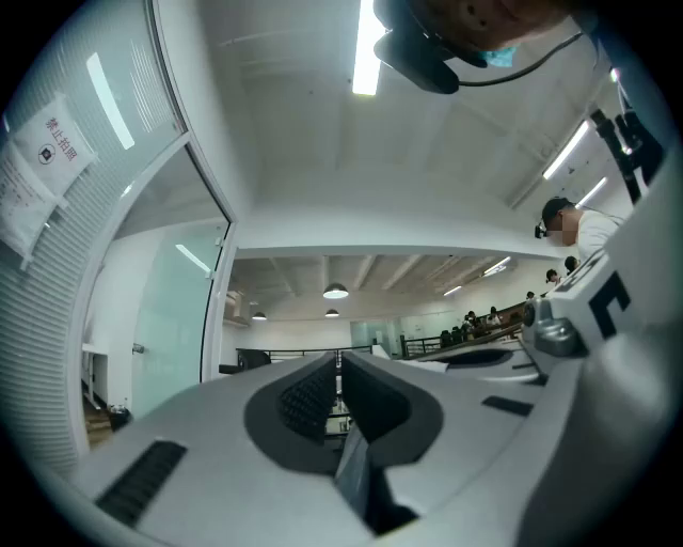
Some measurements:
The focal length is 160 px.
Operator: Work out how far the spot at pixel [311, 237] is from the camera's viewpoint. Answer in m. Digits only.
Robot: 1.652
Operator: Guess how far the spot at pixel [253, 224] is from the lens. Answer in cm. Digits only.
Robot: 168.8
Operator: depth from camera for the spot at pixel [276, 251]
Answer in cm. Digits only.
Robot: 161.9
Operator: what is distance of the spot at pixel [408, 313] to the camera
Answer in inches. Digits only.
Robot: 256.9
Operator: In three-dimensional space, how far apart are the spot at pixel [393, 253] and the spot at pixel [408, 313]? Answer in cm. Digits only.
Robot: 556.7
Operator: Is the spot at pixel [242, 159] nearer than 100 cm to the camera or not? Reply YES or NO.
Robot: NO.
